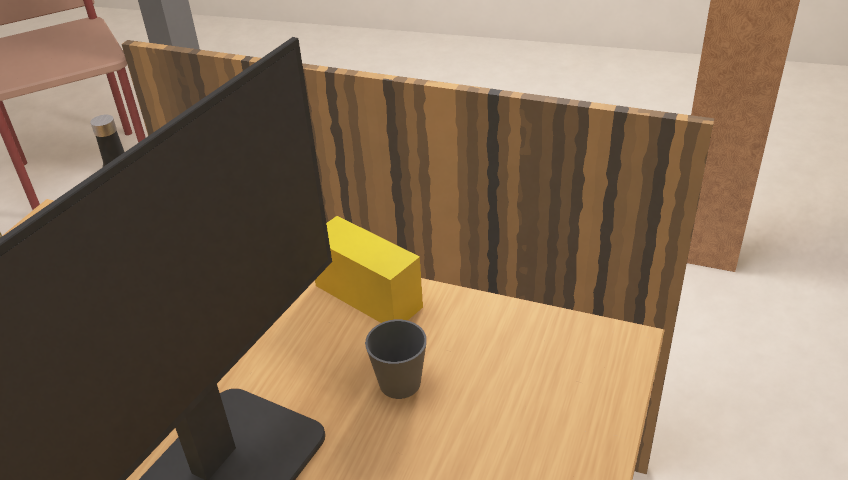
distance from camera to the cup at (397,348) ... 1137 mm
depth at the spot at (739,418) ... 1975 mm
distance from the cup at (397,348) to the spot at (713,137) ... 1344 mm
